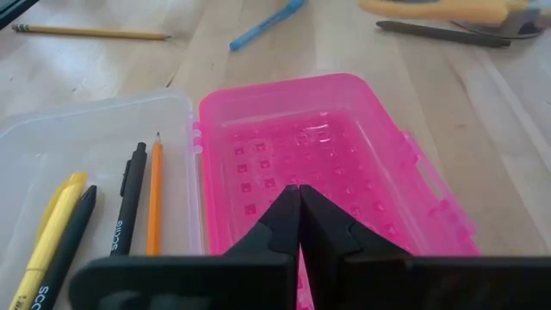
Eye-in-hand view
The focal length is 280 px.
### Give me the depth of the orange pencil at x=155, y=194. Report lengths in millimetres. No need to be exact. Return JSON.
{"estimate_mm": 187}

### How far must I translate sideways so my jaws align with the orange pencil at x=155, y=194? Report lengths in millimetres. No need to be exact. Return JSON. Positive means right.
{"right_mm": -91}

